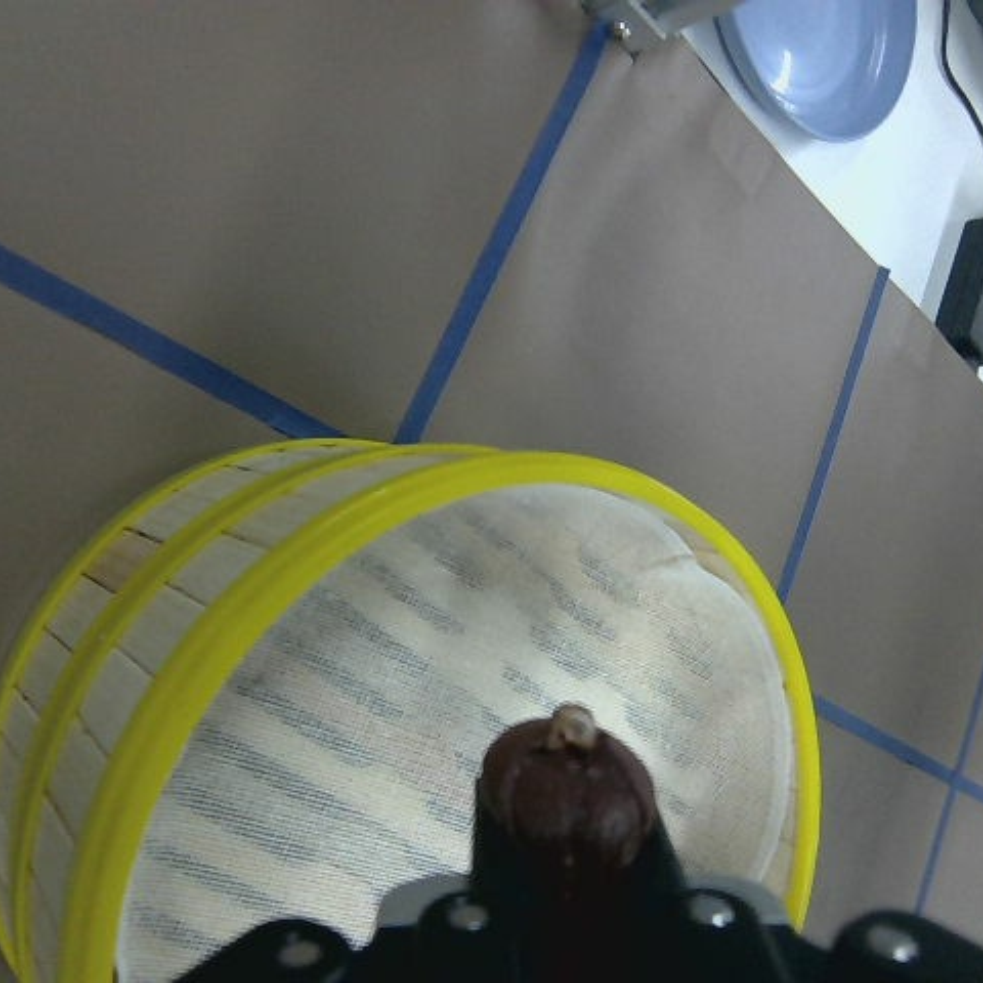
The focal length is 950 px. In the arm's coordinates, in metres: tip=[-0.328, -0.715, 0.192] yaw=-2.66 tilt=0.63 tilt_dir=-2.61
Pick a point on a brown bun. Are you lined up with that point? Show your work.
Brown bun: at (566, 797)
Going straight down, the gripper lands at: (296, 694)
Error right in the image ~ -0.015 m, ignoring height (the point only appears right of the landing spot because of the viewpoint)
Error up in the image ~ 0.017 m, ignoring height (the point only appears below the landing spot because of the viewpoint)
Image right, in the arm's axes = (cos(yaw), sin(yaw)) = (cos(-2.66), sin(-2.66)) = (-0.886, -0.463)
Image up, in the arm's axes = (-sin(yaw), cos(yaw)) = (0.463, -0.886)
Move = error right * image right + error up * image up = -0.015 * (-0.886, -0.463) + 0.017 * (0.463, -0.886) = (0.021, -0.008) m
Target = tip + move = (-0.328, -0.715) + (0.021, -0.008) = (-0.307, -0.723) m
Distance to move = sqrt(0.021**2 + (-0.008)**2) = 0.022 m
Lined up (within 0.02 m)? 0.022 >= 0.02, so no
